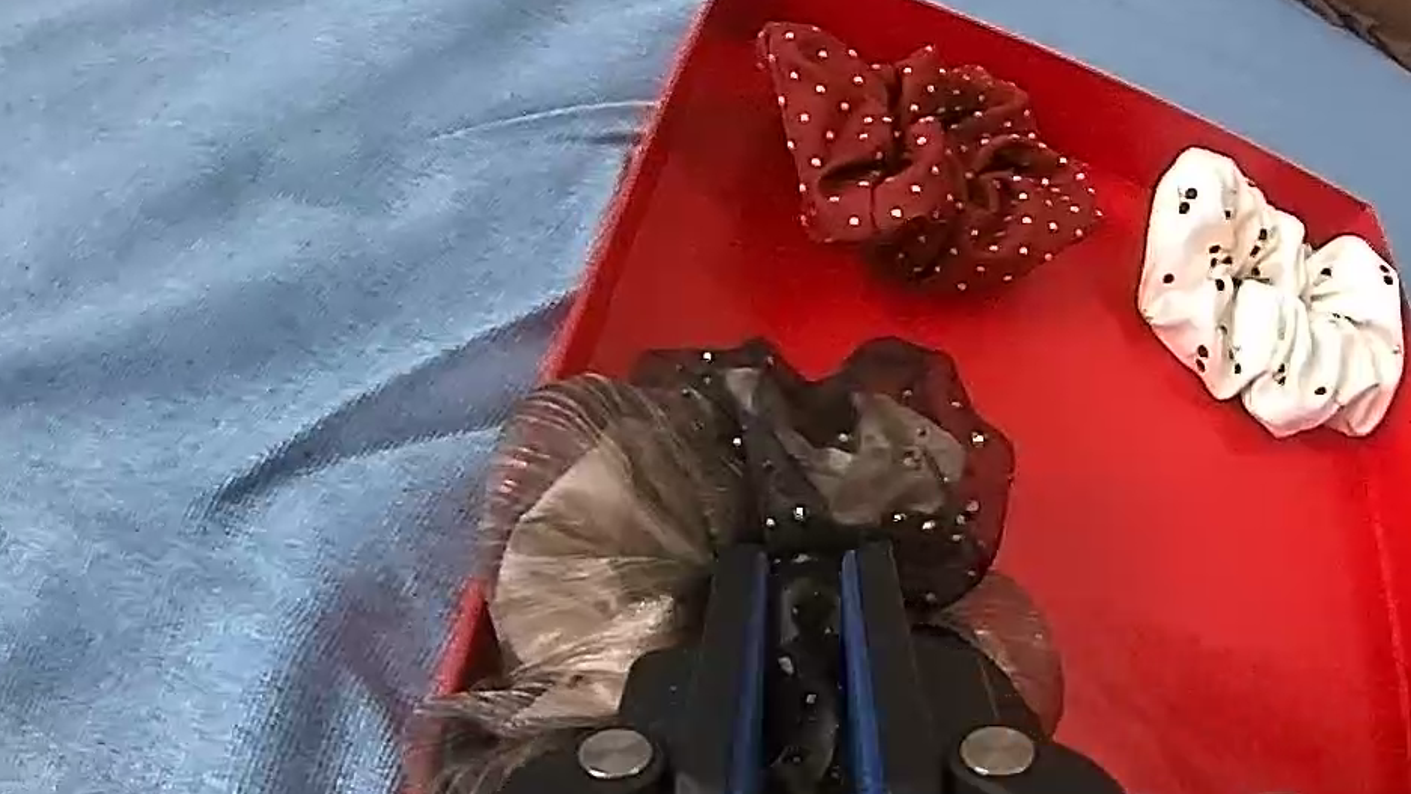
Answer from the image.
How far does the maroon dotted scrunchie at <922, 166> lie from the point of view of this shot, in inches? The maroon dotted scrunchie at <922, 166> sits about 7.8 in away.
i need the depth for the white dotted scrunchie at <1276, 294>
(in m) It's roughly 0.239 m from the lens.
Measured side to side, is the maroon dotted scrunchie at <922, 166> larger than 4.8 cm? Yes
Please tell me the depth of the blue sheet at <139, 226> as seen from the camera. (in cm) I'd estimate 17.3 cm.
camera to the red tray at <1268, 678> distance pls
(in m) Approximately 0.195 m.
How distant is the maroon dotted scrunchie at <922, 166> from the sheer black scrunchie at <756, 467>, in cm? Somewhere around 9.9 cm.
